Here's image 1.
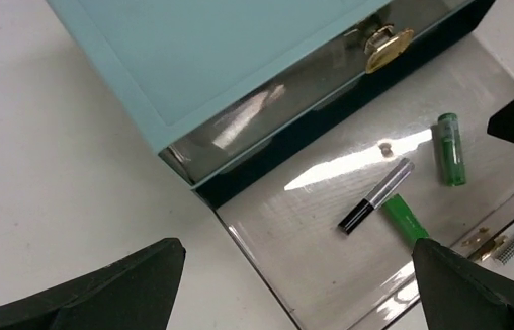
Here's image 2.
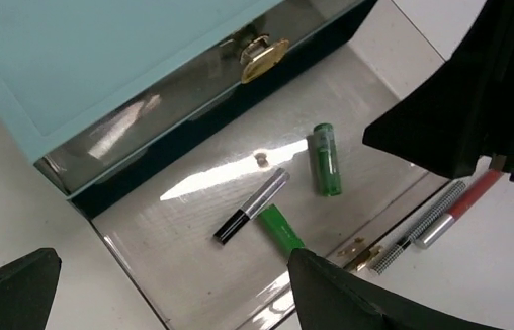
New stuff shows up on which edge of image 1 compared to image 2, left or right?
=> left
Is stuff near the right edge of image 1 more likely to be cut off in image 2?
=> no
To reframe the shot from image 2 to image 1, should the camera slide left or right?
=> left
